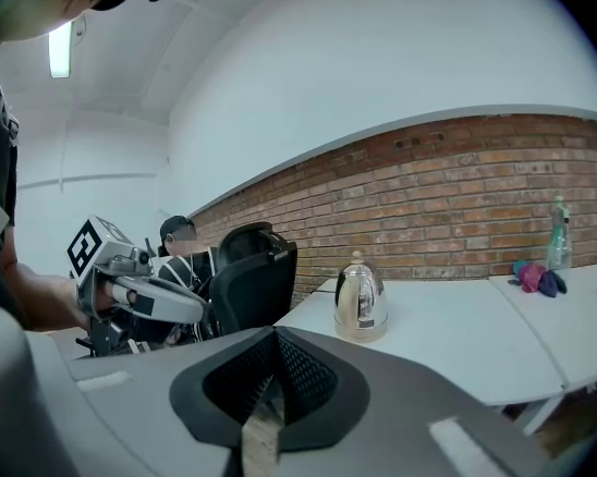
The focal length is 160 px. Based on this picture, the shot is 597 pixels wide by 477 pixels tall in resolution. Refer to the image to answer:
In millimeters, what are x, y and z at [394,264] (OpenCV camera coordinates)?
(471, 120, 752)

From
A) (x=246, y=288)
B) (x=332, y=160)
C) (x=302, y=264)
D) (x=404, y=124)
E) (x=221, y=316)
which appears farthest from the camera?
(x=302, y=264)

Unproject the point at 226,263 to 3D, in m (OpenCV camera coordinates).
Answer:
(-0.244, 0.083, 0.521)

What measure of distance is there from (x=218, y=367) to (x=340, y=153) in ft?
3.140

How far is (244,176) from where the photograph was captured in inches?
41.07

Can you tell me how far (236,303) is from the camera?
449 mm

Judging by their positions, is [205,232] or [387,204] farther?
[205,232]

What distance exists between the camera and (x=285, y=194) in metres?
1.051

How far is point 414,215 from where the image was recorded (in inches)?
26.81

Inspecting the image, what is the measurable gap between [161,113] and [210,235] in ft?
7.237

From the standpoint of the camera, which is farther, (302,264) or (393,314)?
(302,264)

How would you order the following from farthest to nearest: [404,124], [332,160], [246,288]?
[332,160] → [404,124] → [246,288]

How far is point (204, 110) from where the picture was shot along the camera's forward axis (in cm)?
125.2

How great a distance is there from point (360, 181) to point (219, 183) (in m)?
1.047

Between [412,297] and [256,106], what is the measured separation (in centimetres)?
134.4

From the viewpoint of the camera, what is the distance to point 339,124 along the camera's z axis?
66.7 cm

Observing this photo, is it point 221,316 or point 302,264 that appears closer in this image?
point 221,316

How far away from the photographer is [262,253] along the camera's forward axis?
53.3cm

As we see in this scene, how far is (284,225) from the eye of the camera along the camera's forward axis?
43.02 inches

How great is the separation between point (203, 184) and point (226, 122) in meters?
0.605

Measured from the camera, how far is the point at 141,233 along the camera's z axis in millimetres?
1529

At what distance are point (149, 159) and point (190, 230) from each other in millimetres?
2086

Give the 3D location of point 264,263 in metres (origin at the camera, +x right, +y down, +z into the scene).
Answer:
(-0.114, 0.082, 0.539)
